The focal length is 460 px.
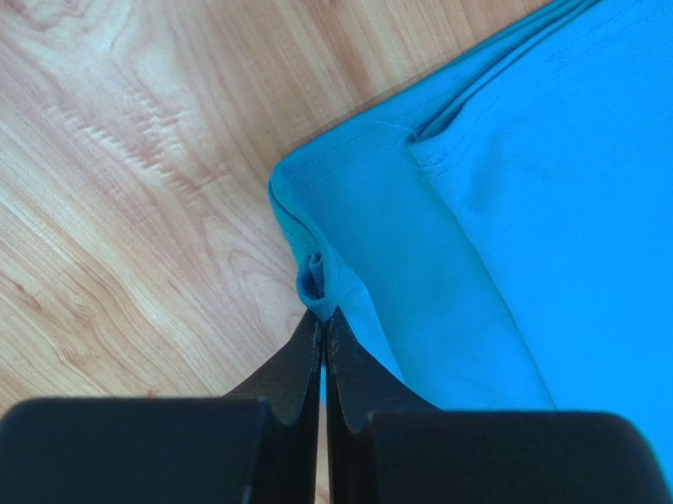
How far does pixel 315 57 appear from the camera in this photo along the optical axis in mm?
176

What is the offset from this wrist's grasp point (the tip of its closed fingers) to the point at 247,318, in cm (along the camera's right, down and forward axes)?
(-3.8, 1.1, 6.4)

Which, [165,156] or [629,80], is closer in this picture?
[165,156]

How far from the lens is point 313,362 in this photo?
0.10m

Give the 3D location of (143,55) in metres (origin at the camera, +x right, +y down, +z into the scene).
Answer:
(-0.070, -0.071, 0.163)

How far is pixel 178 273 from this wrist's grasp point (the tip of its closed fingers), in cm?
8.2

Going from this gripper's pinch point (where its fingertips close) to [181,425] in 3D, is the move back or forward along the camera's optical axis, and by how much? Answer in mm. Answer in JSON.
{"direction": "back", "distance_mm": 117}

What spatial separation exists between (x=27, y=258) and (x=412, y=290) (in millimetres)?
168

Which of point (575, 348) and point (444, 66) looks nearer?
point (444, 66)

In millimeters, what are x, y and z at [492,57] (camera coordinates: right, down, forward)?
(64, -81, 189)

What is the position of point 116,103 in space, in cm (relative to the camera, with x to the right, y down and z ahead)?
(-8.2, -5.5, 16.6)

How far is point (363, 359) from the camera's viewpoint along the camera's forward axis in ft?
0.32

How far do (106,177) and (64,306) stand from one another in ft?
0.20

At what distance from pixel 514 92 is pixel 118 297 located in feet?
0.63

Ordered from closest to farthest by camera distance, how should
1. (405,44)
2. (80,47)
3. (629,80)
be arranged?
(80,47) → (405,44) → (629,80)

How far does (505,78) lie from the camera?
191mm

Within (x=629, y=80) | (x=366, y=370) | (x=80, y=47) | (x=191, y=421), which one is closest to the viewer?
(x=191, y=421)

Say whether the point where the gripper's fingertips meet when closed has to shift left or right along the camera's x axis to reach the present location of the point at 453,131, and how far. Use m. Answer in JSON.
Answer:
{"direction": "right", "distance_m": 0.053}

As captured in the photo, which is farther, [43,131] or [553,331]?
[553,331]

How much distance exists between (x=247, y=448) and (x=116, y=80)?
0.558 ft

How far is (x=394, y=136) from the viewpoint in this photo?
192mm

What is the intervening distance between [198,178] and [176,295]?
0.06m

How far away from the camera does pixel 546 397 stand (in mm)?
269

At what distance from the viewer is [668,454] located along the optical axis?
31.2 cm

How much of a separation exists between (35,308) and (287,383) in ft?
0.52

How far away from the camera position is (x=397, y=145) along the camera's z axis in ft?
0.64

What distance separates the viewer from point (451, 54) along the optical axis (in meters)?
0.19
